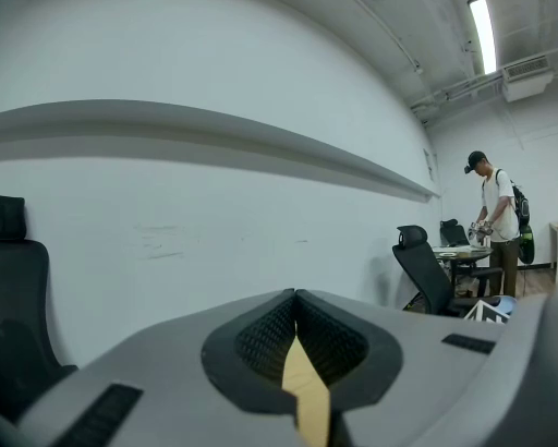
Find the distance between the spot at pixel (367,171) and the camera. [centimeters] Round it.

About 112 cm

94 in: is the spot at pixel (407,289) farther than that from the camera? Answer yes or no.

No

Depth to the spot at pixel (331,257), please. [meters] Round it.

About 0.92 m

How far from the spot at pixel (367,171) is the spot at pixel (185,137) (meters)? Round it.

About 1.20 m

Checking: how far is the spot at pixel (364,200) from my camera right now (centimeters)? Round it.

About 110 cm

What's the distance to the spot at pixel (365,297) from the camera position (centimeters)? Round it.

About 108 cm

